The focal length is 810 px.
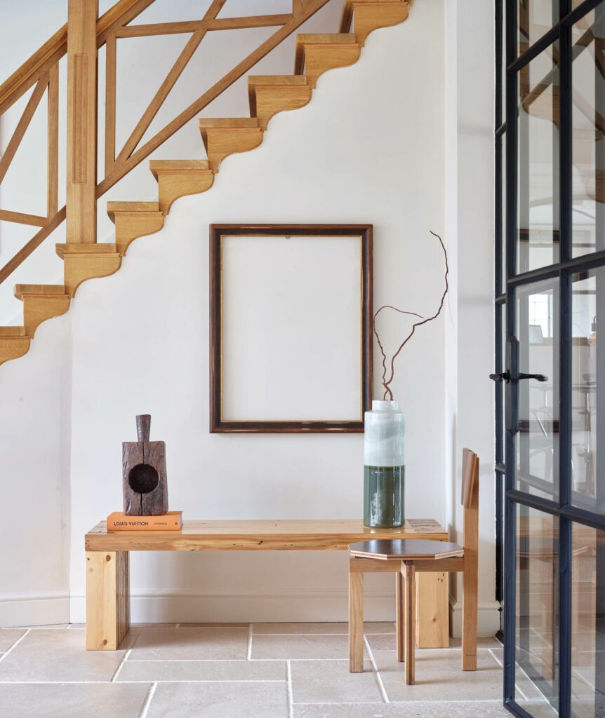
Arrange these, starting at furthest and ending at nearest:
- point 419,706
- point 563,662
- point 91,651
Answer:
point 91,651 > point 419,706 > point 563,662

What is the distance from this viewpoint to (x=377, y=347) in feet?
12.6

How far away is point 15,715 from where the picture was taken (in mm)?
2705

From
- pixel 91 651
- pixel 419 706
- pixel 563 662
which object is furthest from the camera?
pixel 91 651

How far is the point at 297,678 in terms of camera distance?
3039 millimetres

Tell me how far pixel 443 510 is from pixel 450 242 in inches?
49.6

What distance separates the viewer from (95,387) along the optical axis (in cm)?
379

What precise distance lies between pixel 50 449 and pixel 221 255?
3.95 feet

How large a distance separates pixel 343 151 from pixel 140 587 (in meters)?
2.26

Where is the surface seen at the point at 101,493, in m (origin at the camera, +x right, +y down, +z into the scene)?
(-0.94, 0.63, 3.78)

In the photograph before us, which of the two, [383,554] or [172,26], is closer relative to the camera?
[383,554]

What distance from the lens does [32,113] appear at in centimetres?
386

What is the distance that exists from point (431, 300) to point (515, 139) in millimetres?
1161

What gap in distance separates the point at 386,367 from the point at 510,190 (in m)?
1.24

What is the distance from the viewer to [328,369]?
3824 millimetres

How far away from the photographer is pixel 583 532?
2.26 m

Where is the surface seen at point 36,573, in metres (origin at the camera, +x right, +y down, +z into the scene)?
(-1.23, 0.99, 3.74)

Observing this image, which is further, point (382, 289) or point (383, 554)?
point (382, 289)

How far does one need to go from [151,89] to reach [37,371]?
79.4 inches

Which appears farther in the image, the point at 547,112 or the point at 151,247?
the point at 151,247

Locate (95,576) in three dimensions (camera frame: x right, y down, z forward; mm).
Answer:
(-859, 906, 3363)

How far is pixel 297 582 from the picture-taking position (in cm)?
379

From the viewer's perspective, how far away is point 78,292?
379 cm
